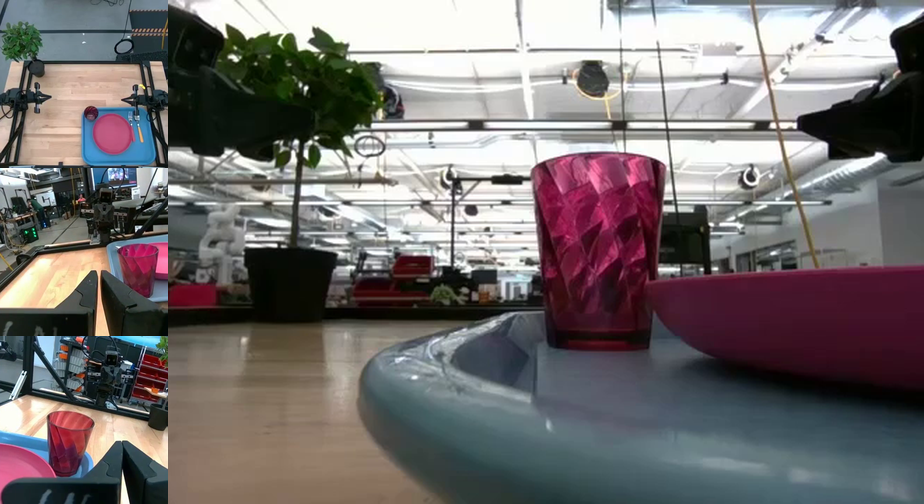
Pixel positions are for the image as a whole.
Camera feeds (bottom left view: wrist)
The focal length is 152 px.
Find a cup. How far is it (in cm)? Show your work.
Location: (69, 443)
Endpoints: (47, 443), (87, 443)
Size in the image = 87 - 47 = 40 px
True size ~ 7.2 cm
Distance = focal length * true size / size in the image = 152 * 7.2 / 40 = 27.4 cm
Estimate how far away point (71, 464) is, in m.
0.286
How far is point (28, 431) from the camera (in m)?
0.427
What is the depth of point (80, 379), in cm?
286.4
